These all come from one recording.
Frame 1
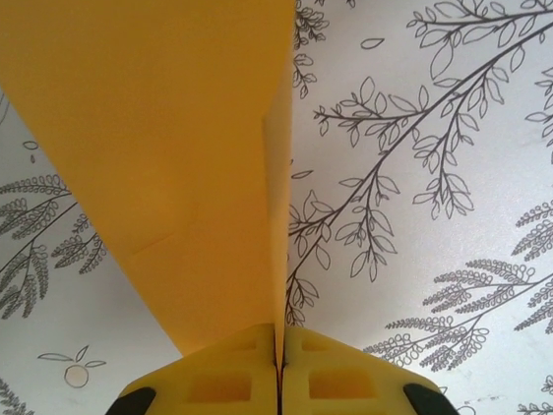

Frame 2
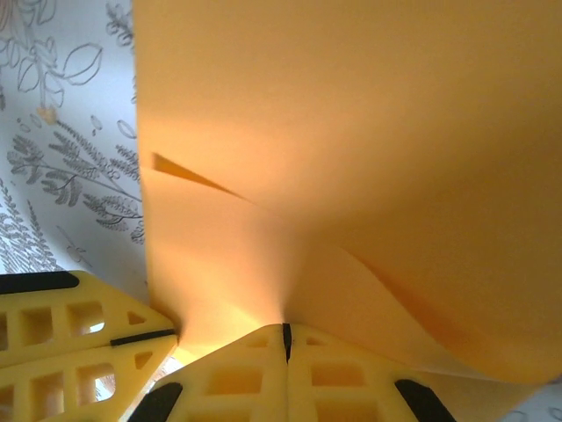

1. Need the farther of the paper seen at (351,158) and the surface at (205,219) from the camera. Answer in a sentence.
The surface at (205,219) is further away.
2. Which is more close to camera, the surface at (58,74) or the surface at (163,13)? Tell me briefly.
Closer: the surface at (163,13)
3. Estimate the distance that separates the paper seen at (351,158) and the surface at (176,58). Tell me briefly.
~45 mm
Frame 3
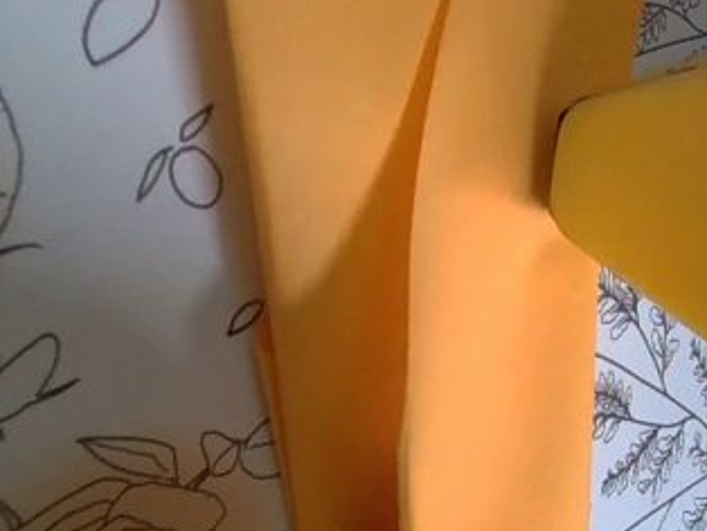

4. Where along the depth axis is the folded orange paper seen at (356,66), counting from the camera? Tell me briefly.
Estimated at 82 mm.
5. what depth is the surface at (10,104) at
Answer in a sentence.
That's 62 mm.
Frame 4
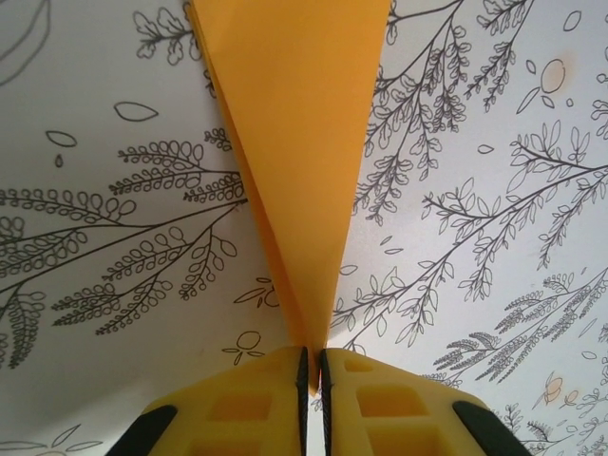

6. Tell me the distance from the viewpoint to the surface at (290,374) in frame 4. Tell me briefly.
Roughly 74 mm.
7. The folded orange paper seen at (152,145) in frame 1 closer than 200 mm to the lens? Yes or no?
Yes
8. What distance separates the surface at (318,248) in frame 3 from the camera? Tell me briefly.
Close to 82 mm.
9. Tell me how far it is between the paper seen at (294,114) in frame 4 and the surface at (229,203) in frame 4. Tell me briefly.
23 mm or so.
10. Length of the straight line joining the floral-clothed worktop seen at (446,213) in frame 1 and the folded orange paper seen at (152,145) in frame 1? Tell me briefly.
About 82 mm apart.
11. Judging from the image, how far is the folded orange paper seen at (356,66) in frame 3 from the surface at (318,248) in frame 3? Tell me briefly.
Just about 17 mm.
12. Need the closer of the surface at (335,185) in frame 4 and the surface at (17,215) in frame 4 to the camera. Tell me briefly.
The surface at (17,215) in frame 4.
